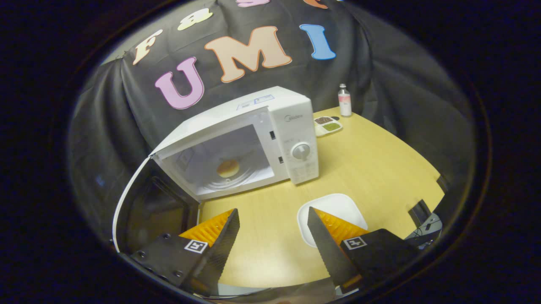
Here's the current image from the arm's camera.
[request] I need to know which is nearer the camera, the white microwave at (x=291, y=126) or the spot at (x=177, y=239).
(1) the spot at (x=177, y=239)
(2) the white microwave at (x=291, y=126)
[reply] 1
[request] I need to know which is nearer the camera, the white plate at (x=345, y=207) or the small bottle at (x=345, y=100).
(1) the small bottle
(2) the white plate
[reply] 2
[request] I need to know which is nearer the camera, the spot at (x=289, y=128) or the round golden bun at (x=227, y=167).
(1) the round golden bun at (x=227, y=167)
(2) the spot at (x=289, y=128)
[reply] 2
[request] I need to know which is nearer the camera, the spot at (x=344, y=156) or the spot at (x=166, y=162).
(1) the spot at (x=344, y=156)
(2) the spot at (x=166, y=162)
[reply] 2
